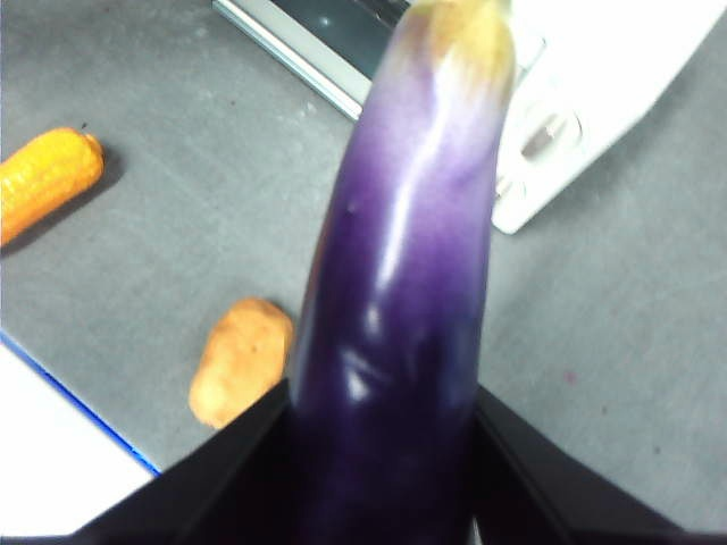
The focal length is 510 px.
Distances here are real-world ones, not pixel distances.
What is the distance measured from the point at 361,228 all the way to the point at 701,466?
0.456 meters

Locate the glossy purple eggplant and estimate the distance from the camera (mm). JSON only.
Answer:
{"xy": [398, 317], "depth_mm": 84}

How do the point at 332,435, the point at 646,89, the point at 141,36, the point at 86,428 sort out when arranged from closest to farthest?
1. the point at 332,435
2. the point at 646,89
3. the point at 86,428
4. the point at 141,36

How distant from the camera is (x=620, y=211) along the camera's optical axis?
0.485 m

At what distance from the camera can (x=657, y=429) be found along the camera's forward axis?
422 millimetres

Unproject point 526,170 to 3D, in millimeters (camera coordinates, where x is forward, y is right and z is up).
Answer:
(355, 106, 69)

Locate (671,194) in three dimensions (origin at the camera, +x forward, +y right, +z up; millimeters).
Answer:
(502, 291, 74)

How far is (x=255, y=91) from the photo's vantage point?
0.460 m

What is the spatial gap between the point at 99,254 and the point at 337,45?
0.243 m

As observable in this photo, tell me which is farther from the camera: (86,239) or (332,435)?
(86,239)

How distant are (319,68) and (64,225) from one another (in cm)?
23.7

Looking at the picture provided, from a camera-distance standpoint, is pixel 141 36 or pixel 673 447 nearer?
pixel 673 447

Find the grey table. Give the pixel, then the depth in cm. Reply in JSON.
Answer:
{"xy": [194, 203], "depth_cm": 41.6}

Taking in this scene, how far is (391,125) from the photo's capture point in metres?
0.093

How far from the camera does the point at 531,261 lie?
1.488ft

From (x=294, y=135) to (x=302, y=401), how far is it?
1.295 ft

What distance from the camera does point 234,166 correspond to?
434 mm

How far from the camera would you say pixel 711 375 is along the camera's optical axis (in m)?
0.446

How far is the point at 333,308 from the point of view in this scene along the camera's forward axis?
3.46 inches
